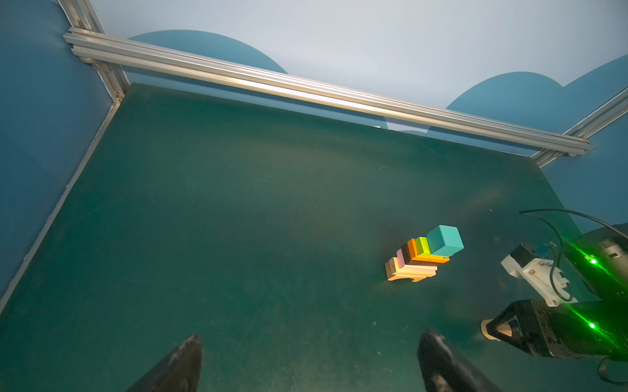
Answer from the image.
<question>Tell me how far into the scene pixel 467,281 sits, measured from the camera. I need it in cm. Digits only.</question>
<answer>43.1</answer>
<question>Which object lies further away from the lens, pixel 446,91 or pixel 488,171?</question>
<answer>pixel 488,171</answer>
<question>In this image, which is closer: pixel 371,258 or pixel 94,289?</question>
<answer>pixel 94,289</answer>
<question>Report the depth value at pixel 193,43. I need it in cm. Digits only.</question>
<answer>42.3</answer>
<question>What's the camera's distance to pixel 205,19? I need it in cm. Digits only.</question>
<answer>39.5</answer>
